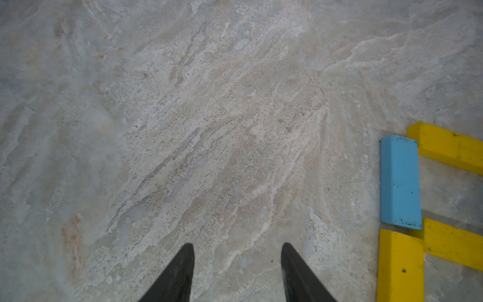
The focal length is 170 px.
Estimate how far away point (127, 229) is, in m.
0.167
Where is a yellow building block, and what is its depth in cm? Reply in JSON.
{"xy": [431, 137], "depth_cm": 18.2}
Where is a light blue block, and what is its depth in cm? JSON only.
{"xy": [400, 165], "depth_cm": 17.6}
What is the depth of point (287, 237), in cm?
17.0
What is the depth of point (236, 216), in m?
0.173
